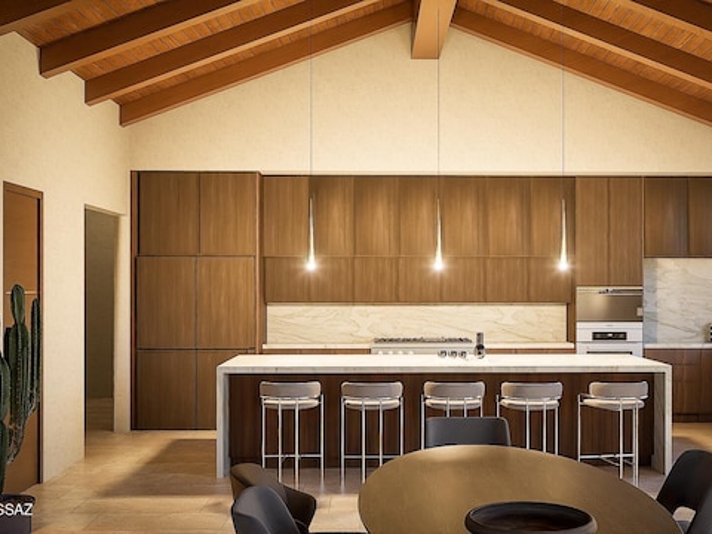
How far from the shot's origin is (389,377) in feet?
21.5

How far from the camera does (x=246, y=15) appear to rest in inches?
282

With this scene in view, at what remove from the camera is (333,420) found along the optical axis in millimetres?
6560

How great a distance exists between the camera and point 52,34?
6.07 metres

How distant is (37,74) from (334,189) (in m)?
3.46

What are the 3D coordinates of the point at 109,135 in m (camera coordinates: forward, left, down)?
(7.83, 2.30, -1.23)

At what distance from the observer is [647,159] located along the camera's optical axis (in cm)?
841

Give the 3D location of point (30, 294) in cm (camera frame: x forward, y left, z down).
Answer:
(610, 235, 20)

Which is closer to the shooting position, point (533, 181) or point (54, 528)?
point (54, 528)

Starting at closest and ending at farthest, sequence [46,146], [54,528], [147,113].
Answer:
[54,528] → [46,146] → [147,113]

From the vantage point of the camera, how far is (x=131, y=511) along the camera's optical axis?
5464 millimetres

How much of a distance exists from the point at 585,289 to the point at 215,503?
4.75 m

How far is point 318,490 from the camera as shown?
5900mm

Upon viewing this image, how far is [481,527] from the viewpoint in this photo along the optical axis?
2443mm

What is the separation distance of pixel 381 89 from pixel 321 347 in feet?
9.06

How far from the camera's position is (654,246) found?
8.69 metres

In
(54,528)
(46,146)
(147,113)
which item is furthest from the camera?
(147,113)

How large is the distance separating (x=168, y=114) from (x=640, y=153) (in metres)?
4.87

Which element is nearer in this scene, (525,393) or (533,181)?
(525,393)

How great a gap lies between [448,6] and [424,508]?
533 centimetres

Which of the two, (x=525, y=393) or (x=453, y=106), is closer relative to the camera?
(x=525, y=393)

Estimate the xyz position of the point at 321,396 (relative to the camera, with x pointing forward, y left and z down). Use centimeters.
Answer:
(635, 27, 100)

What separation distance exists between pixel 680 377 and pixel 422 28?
450 cm
